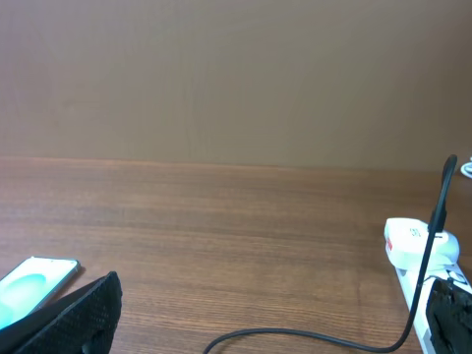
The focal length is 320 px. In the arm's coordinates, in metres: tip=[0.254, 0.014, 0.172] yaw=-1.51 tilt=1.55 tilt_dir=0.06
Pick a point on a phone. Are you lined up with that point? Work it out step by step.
Phone: at (28, 286)
Spot straight below the gripper: below the image
Gap right in the image: about -0.259 m
Gap up in the image: about 0.177 m
Image right, in the arm's axes = (cos(yaw), sin(yaw)) = (cos(-1.51), sin(-1.51)) = (0.061, -0.998)
Image up, in the arm's axes = (-sin(yaw), cos(yaw)) = (0.998, 0.061)
Move = gap right * image right + gap up * image up = -0.259 * (0.061, -0.998) + 0.177 * (0.998, 0.061) = (0.161, 0.269) m
Target = tip + move = (0.254, 0.014) + (0.161, 0.269) = (0.415, 0.283) m
Length of the move = sqrt(0.161^2 + 0.269^2) = 0.313 m
Lined up (within 0.02 m)? 0.313 >= 0.02, so no
